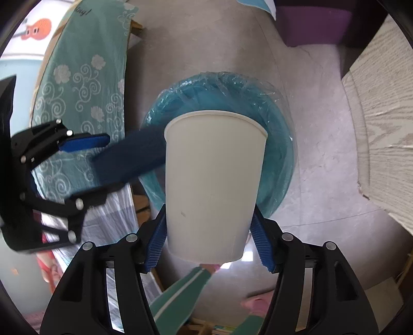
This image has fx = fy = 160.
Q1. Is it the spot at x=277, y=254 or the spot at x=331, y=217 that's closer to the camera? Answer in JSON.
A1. {"answer": "spot at x=277, y=254"}

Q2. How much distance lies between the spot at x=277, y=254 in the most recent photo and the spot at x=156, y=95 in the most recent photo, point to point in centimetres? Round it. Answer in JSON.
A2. {"answer_cm": 62}

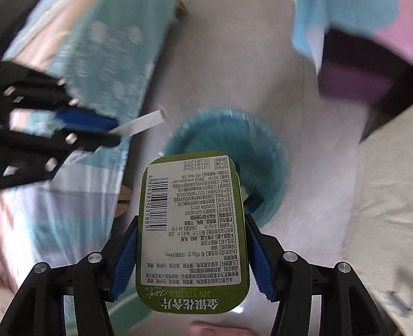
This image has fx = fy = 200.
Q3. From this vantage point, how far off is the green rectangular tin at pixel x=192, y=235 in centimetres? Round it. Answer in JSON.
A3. {"answer_cm": 9}

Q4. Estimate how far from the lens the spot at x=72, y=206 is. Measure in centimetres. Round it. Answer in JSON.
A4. {"answer_cm": 44}

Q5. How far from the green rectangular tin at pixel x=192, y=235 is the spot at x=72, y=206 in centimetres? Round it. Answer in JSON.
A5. {"answer_cm": 50}

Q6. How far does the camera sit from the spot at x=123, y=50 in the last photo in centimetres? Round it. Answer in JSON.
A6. {"answer_cm": 50}

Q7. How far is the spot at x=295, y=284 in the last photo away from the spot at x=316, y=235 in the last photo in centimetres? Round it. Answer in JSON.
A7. {"answer_cm": 55}

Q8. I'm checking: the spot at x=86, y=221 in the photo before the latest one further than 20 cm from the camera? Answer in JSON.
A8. {"answer": true}

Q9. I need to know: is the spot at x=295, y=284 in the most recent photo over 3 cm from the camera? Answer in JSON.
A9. {"answer": true}

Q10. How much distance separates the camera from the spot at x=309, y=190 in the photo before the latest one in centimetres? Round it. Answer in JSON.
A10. {"answer_cm": 38}

